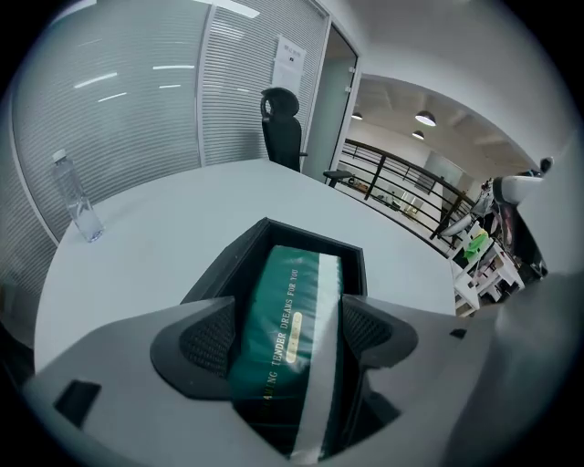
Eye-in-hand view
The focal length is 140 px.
**how about the pack seen at (290, 296), is it farther than 42 mm from the camera**
Yes

**Does the camera see the spot at (241, 198) at a greater distance than the black office chair seen at (283, 118)?**
No

**Can you tell if the spot at (401, 130) is more than 2000 mm away from the camera?**
Yes

**How far is the spot at (371, 197) from where the picture was taken? Report lengths in mm. A rough figure will do. Just the number.**
2374

**What is the Euclidean distance between the spot at (394, 289) and the pack seen at (290, 296)? Report lengths in mm. A rough figure will do. Just the number.**
247

**How far apart are the spot at (401, 130) and the black office chair seen at (283, 118) in real space, point to point? Report lengths in mm. A rough figure will do. Just the number.**
4018

